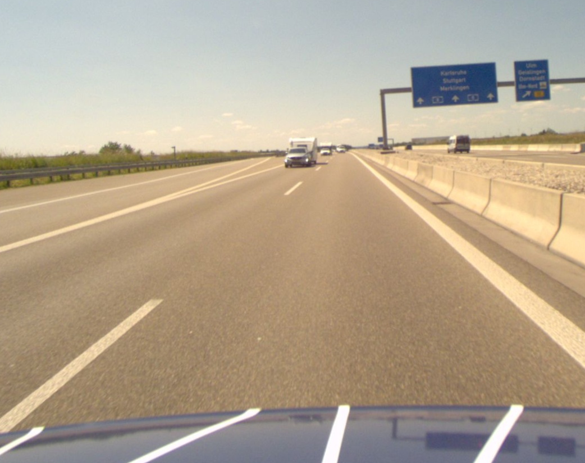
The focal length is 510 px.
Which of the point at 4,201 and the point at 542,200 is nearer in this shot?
the point at 542,200

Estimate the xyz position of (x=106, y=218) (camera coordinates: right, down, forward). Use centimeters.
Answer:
(-465, -43, 1385)

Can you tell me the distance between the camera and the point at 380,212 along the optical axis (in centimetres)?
1239

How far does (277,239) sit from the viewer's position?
31.1 feet

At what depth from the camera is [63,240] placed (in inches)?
427

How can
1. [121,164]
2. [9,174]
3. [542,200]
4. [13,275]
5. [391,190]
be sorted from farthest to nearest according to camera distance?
[121,164] → [9,174] → [391,190] → [13,275] → [542,200]

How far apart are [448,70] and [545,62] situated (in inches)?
394

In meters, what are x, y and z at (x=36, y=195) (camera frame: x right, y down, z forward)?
(-10.36, -1.62, 22.39)

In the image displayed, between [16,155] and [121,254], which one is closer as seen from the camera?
[121,254]

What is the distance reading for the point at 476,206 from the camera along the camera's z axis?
11.1 meters

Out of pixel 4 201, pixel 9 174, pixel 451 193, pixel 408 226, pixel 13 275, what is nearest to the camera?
pixel 13 275

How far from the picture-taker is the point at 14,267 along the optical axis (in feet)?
27.8

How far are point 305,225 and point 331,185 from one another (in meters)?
10.8

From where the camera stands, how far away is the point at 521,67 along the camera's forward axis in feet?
159

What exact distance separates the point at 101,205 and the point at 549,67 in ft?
156

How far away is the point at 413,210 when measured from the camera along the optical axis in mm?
12302

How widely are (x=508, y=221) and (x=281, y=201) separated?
8180 mm

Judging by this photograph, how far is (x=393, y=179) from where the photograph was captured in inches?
901

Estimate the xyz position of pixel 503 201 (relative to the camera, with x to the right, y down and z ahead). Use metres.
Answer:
(3.99, -0.56, 9.23)

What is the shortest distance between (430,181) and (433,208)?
4878 millimetres

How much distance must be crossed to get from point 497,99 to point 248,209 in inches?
1707

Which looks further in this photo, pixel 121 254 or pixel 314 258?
pixel 121 254

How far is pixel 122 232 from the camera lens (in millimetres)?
11270
